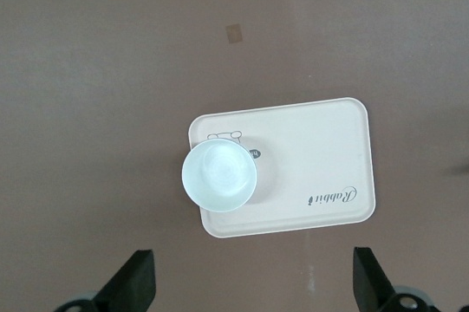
Measured against the claw, the tray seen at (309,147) lies right.
The axial distance from the jaws to the tray is 16.4 in.
Relative to the gripper, the white bowl seen at (218,169) is on the left.
